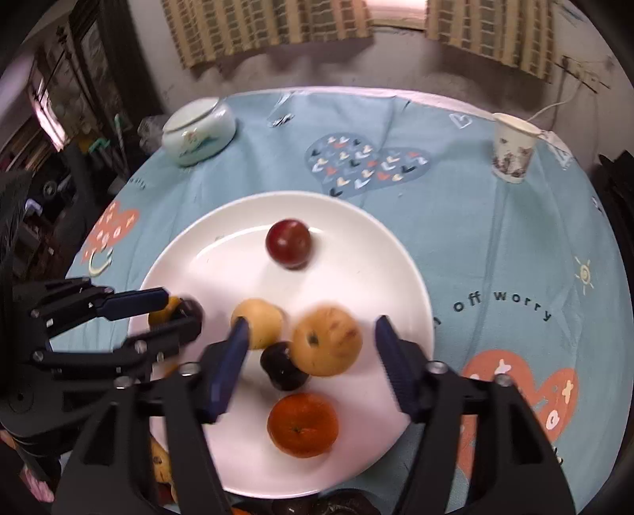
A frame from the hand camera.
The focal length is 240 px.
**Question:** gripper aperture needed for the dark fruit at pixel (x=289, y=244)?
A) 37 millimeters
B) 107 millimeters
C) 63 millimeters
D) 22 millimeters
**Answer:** A)

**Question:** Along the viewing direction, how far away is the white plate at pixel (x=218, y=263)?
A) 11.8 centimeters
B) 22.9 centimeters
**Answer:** B)

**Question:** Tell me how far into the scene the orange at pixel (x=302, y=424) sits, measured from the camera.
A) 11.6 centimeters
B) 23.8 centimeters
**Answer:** A)

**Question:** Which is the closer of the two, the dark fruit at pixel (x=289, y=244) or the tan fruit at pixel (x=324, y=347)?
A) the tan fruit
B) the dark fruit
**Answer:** A)

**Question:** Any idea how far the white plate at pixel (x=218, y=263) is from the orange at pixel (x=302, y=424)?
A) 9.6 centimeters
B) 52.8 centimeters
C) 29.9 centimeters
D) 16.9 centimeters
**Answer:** D)

